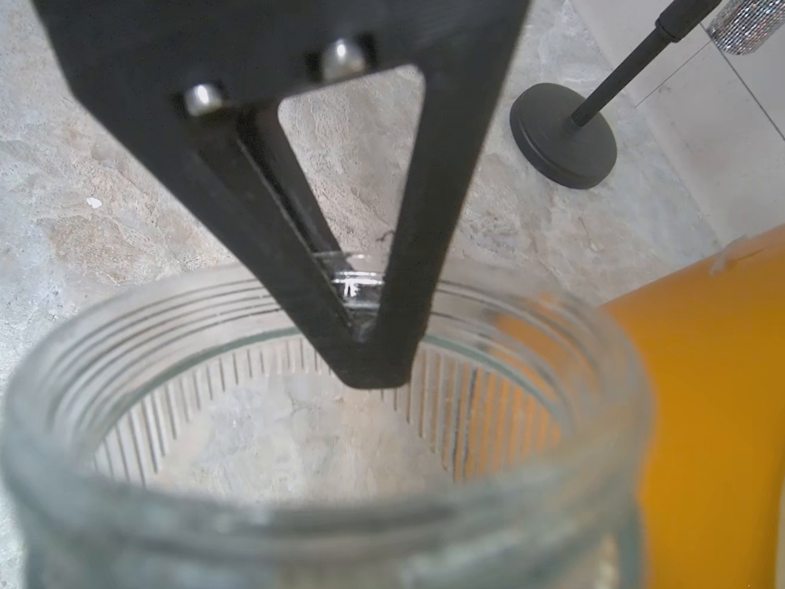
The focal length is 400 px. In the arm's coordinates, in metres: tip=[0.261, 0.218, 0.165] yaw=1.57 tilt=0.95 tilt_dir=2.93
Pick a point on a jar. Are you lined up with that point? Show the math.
Jar: at (154, 526)
Spot straight below the gripper: (260, 515)
Gap right in the picture: about -0.038 m
Gap up in the picture: about 0.001 m
Picture right, in the arm's axes = (cos(yaw), sin(yaw)) = (cos(1.57), sin(1.57)) = (0.001, 1.000)
Picture up, in the arm's axes = (-sin(yaw), cos(yaw)) = (-1.000, 0.001)
Move = gap right * picture right + gap up * picture up = -0.038 * (0.001, 1.000) + 0.001 * (-1.000, 0.001) = (-0.001, -0.038) m
Target = tip + move = (0.261, 0.218) + (-0.001, -0.038) = (0.260, 0.180) m
Distance to move = sqrt((-0.001)^2 + (-0.038)^2) = 0.038 m
Lined up (within 0.02 m)? 0.038 >= 0.02, so no
